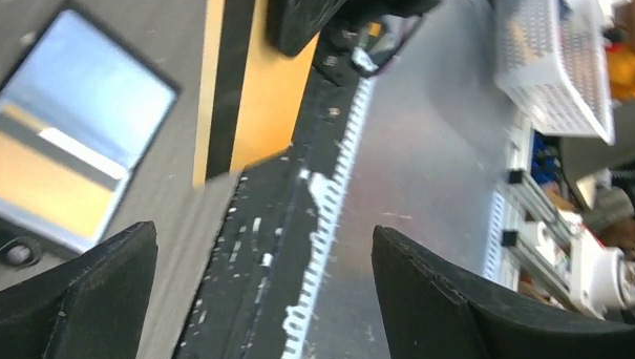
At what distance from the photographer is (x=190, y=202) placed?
35.9 centimetres

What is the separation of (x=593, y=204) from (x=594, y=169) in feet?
2.295

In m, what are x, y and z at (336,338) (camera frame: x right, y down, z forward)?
(0.018, 0.161, 0.466)

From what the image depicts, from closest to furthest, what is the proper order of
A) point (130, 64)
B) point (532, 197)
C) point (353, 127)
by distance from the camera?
point (130, 64) → point (353, 127) → point (532, 197)

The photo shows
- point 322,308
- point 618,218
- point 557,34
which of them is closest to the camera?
point 322,308

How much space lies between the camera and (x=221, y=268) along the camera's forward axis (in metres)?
0.376

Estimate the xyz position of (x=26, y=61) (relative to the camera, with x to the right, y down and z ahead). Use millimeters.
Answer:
(-187, -76, 271)

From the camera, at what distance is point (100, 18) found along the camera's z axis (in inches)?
12.43

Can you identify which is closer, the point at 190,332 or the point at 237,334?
the point at 190,332

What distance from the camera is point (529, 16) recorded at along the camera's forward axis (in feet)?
2.541

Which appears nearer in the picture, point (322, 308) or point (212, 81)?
point (212, 81)

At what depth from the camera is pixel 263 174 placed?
1.377 feet

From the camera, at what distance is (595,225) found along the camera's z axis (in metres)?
3.113

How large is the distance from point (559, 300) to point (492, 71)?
444 millimetres

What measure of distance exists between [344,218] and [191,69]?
22.7cm

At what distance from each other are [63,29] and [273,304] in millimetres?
280

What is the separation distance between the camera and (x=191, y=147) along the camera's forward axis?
1.202 ft

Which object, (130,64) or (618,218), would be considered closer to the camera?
(130,64)

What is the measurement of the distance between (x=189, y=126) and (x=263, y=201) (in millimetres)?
99

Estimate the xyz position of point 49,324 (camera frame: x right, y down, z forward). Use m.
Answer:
(-0.046, 0.025, 0.074)

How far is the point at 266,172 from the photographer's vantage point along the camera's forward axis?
42.1 centimetres

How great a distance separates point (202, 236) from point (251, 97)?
0.225 metres

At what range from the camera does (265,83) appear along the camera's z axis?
16.7 centimetres
